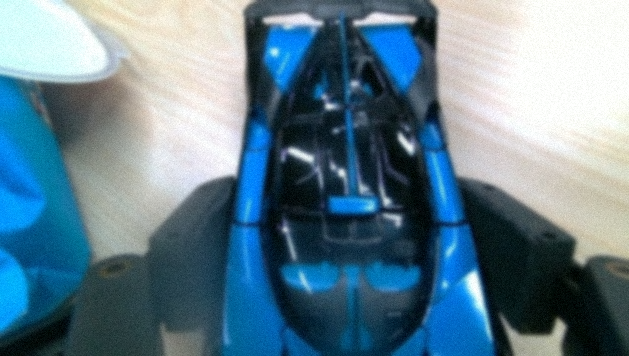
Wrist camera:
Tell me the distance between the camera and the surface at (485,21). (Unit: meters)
0.159
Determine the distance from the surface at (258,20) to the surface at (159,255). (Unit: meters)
0.069
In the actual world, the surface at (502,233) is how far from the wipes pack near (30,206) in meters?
0.114
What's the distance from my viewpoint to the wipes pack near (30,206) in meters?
0.082
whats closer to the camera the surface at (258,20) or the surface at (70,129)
surface at (258,20)
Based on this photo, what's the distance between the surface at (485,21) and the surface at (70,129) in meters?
0.196
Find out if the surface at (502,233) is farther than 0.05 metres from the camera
yep
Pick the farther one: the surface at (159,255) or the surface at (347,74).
surface at (347,74)
